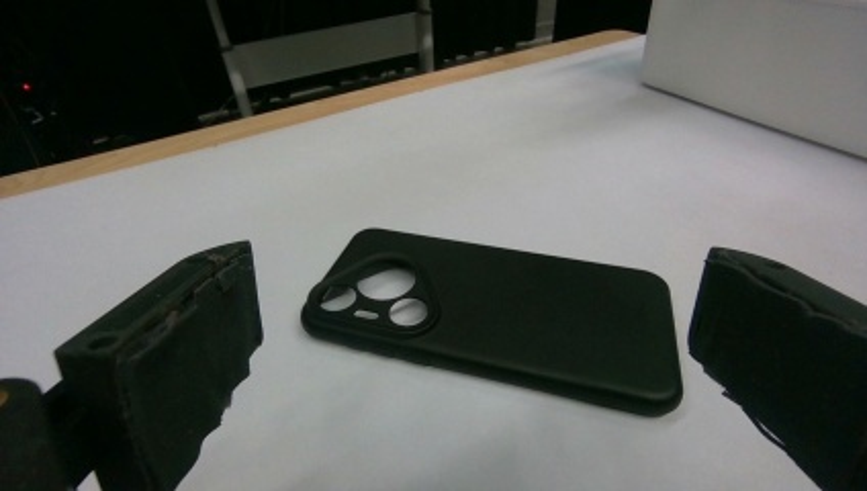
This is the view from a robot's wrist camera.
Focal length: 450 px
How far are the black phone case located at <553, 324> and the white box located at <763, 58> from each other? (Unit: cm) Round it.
Looks like 30 centimeters.
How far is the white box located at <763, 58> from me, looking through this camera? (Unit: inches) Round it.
It's 13 inches away.
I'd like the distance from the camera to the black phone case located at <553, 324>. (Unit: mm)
That's 195 millimeters.
